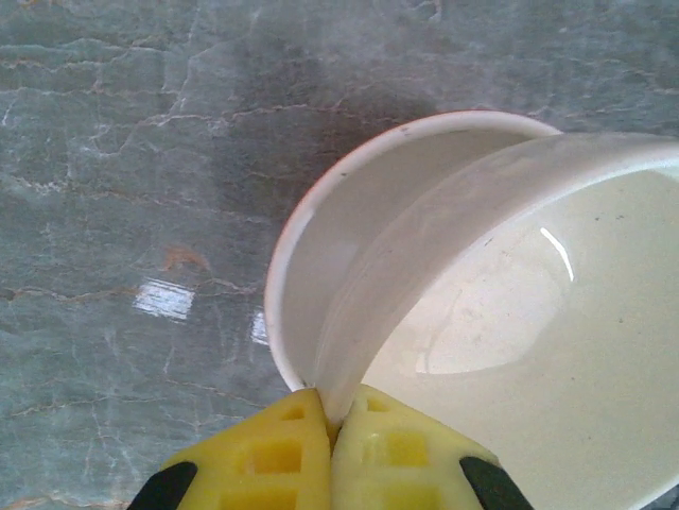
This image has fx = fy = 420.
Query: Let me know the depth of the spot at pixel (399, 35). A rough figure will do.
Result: ~15 cm.
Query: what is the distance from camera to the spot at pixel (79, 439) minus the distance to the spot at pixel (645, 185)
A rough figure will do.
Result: ~10 cm.
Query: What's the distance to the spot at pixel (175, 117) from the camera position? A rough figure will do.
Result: ~15 cm.
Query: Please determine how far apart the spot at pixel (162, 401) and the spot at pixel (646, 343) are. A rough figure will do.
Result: ~20 cm.
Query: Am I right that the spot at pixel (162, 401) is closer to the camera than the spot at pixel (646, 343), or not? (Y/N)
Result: N.
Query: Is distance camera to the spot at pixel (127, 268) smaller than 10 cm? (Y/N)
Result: N.
